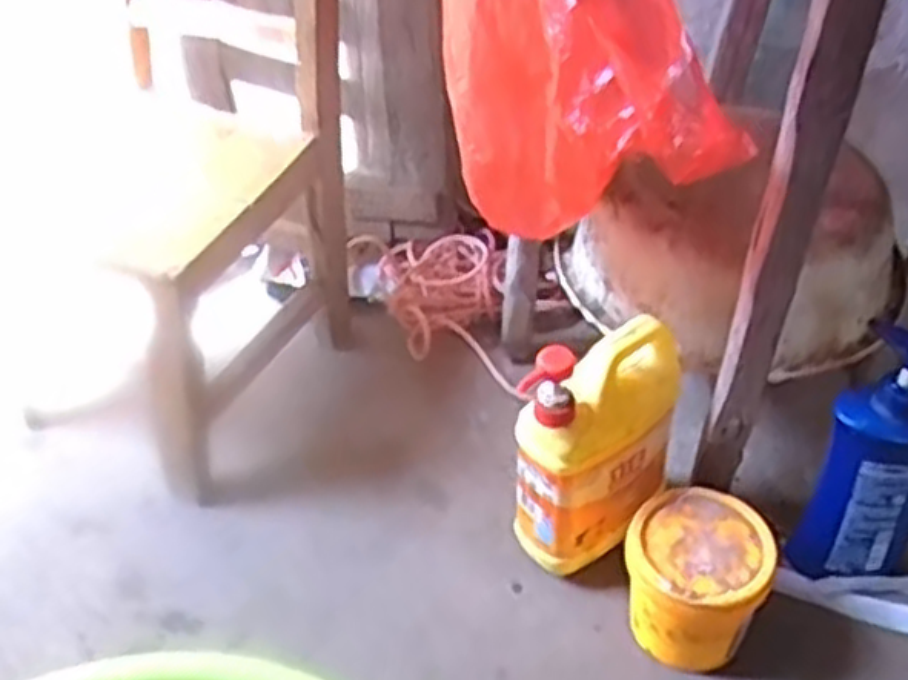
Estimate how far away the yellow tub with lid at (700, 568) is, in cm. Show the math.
Edge pixels: (697, 486), (697, 674)
Physical size ≈ 15.2 cm
Apparent size = 674 − 486 = 188 px
Focal length ≈ 1030 px
Distance = focal length × physical size ÷ apparent size = 1030 × 15.2 ÷ 188 = 83.3 cm
